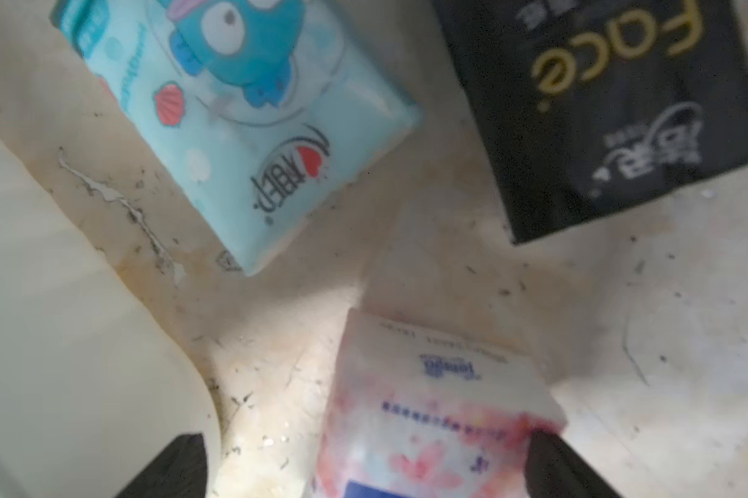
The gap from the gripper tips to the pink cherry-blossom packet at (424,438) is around 2 centimeters.
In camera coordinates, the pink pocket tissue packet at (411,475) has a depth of 8 centimeters.
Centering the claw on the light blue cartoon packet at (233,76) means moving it 2 centimeters left and 8 centimeters up.
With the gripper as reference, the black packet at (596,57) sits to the right.
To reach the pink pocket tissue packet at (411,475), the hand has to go right.
